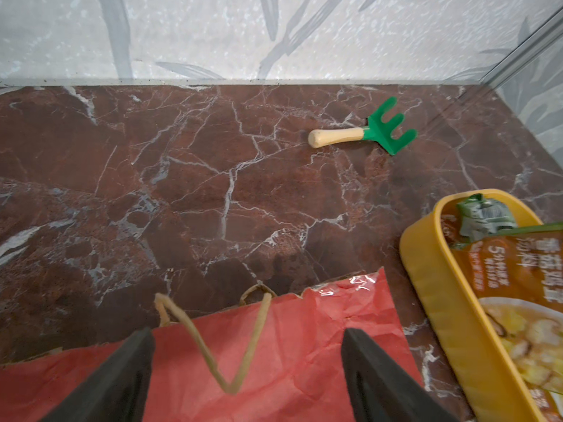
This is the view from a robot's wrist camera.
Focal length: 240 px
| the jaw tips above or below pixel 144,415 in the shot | above |
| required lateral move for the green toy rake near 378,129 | right |
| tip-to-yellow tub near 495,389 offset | 21.1 cm to the right, 13.5 cm down and 5.3 cm forward |
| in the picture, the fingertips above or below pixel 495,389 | above |
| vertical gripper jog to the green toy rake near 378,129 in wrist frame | 1.7 cm up |
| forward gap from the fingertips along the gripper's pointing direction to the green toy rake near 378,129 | 32.1 cm |
